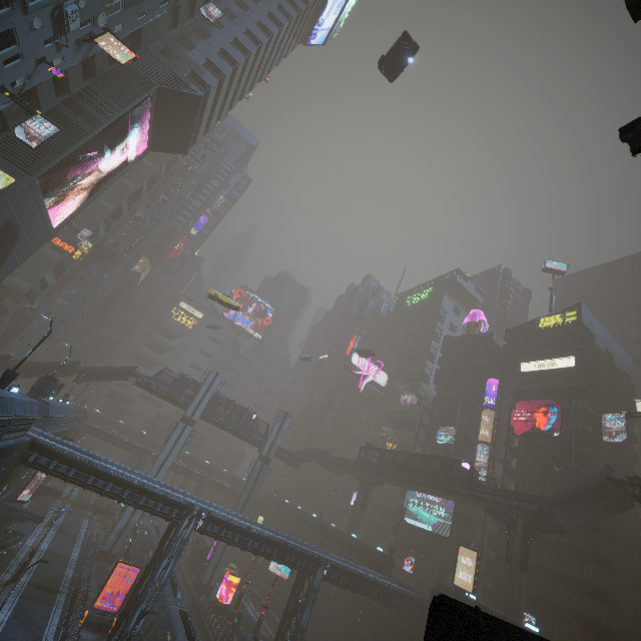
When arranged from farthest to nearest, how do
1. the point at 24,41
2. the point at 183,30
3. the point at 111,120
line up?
the point at 183,30, the point at 111,120, the point at 24,41

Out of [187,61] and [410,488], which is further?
[410,488]

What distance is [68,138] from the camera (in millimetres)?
25797

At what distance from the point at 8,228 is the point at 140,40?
2107 cm

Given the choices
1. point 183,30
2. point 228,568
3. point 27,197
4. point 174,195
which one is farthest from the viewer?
point 174,195

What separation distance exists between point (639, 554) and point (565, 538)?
1067 cm

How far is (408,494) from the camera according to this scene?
55594 millimetres

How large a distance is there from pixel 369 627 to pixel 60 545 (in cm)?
3837

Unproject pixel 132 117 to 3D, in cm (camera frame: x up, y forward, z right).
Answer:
(2492, 3938, -2307)

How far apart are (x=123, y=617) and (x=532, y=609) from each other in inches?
1590

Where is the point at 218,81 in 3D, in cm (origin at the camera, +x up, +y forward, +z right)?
(2667, 3578, -1135)

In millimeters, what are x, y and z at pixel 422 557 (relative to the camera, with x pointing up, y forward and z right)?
(-35175, 47594, 15096)

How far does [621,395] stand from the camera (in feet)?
163

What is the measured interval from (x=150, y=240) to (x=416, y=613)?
86245mm

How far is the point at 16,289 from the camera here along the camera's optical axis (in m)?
46.1

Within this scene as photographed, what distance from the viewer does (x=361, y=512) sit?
53.2m

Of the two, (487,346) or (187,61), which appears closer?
(187,61)

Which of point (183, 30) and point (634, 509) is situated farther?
point (634, 509)

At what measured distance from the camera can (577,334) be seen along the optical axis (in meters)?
48.2

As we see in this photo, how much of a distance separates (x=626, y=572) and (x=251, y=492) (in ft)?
154

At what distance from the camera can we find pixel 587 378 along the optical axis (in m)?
44.9

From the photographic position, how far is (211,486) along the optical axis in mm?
72375

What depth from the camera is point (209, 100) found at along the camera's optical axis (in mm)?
36375
